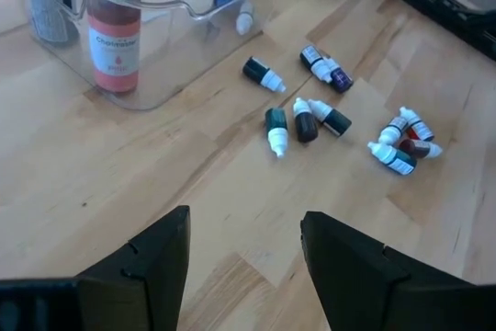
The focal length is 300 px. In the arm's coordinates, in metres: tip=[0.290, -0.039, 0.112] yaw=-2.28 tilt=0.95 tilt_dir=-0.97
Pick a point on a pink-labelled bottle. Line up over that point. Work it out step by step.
Pink-labelled bottle: at (114, 18)
Where the gripper would land: (181, 280)
Offset right in the picture ≈ -0.074 m
Offset up in the picture ≈ 0.146 m
Picture right, in the arm's axes = (cos(yaw), sin(yaw)) = (cos(-2.28), sin(-2.28)) = (-0.651, -0.759)
Picture up, in the arm's axes = (-sin(yaw), cos(yaw)) = (0.759, -0.651)
Move = offset right * picture right + offset up * picture up = -0.074 * (-0.651, -0.759) + 0.146 * (0.759, -0.651) = (0.159, -0.039) m
New position = tip + move = (0.290, -0.039) + (0.159, -0.039) = (0.449, -0.078) m
Distance to move = sqrt(0.159^2 + (-0.039)^2) = 0.164 m
Lined up already (within 0.02 m)? 0.164 >= 0.02, so no
